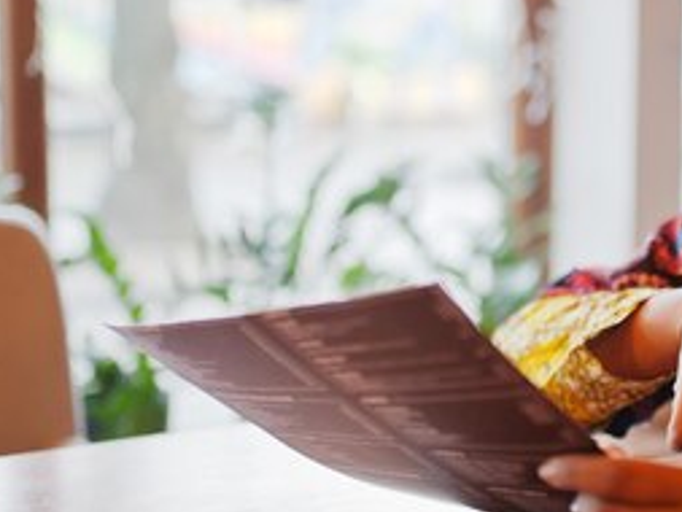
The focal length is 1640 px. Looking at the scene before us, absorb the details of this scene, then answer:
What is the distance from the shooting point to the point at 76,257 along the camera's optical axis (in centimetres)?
305

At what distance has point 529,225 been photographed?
359 centimetres

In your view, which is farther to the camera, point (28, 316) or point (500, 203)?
point (500, 203)

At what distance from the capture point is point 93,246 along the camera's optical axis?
305 centimetres

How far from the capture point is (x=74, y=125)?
3.18 meters

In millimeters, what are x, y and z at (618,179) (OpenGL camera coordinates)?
(582, 161, -3397)

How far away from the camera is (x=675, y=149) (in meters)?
3.38

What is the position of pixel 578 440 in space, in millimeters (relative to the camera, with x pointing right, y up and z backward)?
(118, -92, -806)

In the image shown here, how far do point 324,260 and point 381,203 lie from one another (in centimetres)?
16

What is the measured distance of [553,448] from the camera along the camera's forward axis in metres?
0.82

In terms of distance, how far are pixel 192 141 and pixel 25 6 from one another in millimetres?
475

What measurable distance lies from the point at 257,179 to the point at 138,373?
58 centimetres

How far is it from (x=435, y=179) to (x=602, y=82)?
0.43 metres

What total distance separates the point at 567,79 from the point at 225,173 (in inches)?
30.4

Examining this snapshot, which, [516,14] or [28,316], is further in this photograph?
[516,14]

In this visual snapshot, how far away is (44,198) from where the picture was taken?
10.2 ft

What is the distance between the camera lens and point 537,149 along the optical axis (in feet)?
11.8

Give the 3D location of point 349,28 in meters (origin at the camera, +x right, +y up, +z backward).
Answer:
(0.02, 0.48, -3.48)

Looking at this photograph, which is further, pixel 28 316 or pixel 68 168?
pixel 68 168

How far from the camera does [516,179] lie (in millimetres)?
3545

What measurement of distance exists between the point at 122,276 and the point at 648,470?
7.94ft
